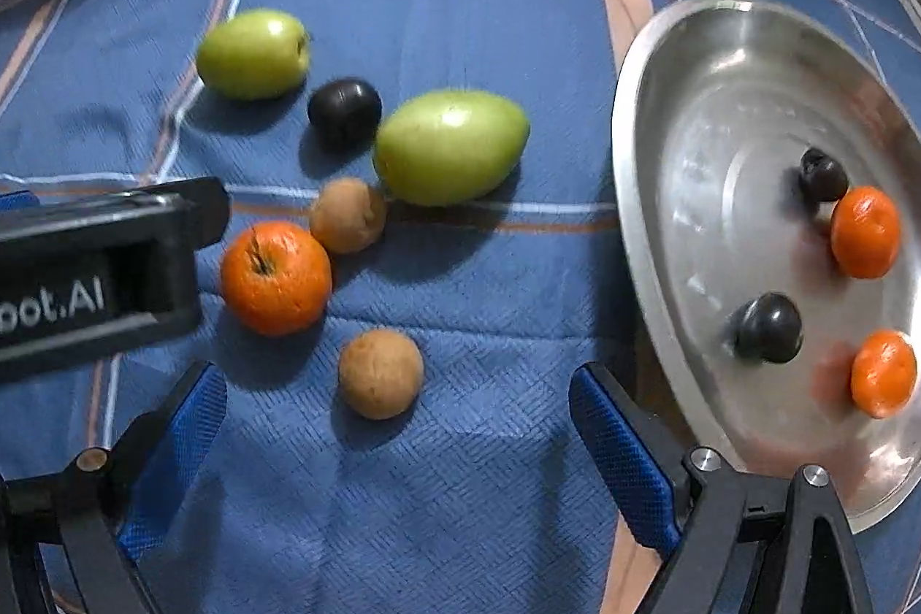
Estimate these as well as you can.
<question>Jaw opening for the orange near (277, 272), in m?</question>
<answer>0.035 m</answer>
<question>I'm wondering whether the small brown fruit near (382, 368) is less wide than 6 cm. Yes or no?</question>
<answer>yes</answer>
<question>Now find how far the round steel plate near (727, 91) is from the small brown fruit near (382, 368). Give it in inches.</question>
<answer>7.4 in</answer>
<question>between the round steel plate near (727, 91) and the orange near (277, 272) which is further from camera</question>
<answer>the round steel plate</answer>
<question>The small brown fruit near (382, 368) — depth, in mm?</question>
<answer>121 mm</answer>
